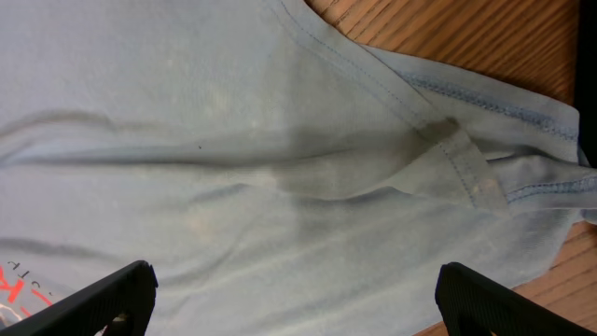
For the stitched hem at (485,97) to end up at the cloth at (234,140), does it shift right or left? left
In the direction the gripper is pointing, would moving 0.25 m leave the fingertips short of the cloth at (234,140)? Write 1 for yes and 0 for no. 0
